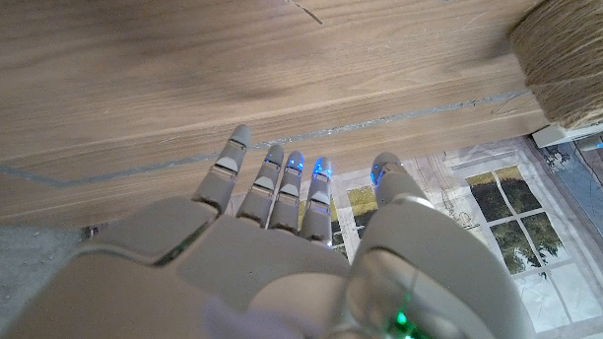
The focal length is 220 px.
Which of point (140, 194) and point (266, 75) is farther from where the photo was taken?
point (140, 194)

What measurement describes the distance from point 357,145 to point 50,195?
1.722 feet

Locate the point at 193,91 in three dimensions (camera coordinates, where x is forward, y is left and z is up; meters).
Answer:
(0.217, 0.105, 0.070)

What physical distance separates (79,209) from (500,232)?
3.146ft

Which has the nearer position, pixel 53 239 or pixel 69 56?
pixel 69 56

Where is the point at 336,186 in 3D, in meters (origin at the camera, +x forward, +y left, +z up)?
(0.600, -0.096, -0.045)

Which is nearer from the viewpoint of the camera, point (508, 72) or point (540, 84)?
point (540, 84)

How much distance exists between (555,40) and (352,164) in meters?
0.37

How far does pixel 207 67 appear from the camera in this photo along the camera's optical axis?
0.20 m

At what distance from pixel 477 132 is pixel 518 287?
35.9 cm

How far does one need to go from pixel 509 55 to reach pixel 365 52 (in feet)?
0.68

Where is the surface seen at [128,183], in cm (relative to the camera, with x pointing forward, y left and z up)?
(37.4, 29.4, -2.3)

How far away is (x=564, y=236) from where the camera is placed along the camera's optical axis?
1.808ft

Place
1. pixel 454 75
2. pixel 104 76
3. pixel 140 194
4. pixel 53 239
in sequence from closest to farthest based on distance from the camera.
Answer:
pixel 104 76 → pixel 454 75 → pixel 140 194 → pixel 53 239

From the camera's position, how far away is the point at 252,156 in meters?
0.38

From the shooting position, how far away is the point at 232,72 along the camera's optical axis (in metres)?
0.21

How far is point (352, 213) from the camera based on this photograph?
0.58 m

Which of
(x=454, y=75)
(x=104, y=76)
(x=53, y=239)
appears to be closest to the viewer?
(x=104, y=76)

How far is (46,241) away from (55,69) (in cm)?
56.8

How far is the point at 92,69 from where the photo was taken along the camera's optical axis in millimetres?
174

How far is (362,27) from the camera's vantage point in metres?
0.19

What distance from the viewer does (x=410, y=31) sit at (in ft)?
0.68

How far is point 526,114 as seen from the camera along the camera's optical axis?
491 millimetres
